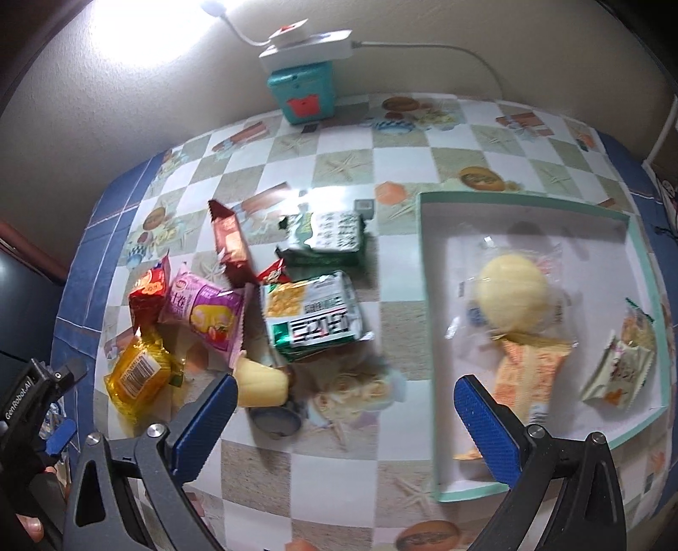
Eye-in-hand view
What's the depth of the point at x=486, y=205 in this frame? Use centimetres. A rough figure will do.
19 cm
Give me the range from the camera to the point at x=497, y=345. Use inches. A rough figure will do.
7 in
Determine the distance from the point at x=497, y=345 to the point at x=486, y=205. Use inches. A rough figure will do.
5 in
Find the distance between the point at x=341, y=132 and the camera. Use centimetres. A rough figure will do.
28 cm
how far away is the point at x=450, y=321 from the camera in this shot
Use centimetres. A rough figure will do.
18 cm
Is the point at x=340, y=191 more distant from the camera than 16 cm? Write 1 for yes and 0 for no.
1
